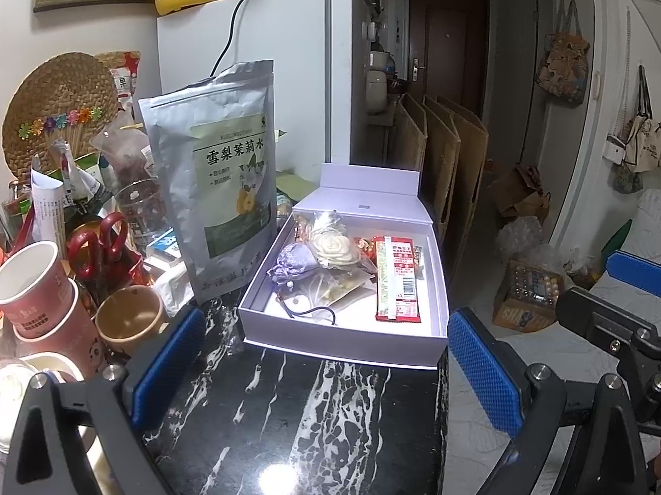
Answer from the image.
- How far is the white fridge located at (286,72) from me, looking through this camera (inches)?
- 23.0 inches, roughly.
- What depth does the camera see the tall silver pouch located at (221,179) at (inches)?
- Depth: 13.1 inches.
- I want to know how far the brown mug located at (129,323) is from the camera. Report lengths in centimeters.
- It's 28.8 centimeters away.
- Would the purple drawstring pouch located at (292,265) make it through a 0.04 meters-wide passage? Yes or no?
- No
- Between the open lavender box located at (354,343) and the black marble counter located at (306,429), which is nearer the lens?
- Looks like the black marble counter.
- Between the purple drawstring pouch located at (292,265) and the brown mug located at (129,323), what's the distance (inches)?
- Best guess: 8.6 inches.
